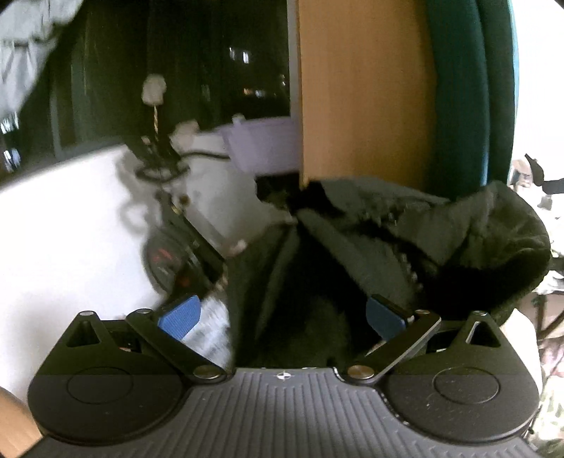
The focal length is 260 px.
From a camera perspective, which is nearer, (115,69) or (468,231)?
(468,231)

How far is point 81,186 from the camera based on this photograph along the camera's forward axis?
1.021 m

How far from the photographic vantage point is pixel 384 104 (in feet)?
1.344

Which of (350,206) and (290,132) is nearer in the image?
(350,206)

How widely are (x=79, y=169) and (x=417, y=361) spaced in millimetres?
1453

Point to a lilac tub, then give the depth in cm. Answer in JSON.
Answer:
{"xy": [264, 144], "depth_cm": 74.7}

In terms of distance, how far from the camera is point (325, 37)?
39.6cm

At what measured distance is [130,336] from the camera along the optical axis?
0.073 m

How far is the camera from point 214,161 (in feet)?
4.419

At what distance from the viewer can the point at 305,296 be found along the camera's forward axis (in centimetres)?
27.0

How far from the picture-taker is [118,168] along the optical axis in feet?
3.945

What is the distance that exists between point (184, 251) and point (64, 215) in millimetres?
669

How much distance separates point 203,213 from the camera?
1489mm

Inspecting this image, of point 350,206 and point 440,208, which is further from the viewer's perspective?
point 350,206

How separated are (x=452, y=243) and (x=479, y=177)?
0.679 ft

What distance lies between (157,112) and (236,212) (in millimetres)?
794

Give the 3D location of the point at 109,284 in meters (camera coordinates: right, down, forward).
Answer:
(-0.985, 0.293, 1.232)

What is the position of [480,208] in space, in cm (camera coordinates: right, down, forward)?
(22.5, -2.8, 23.6)
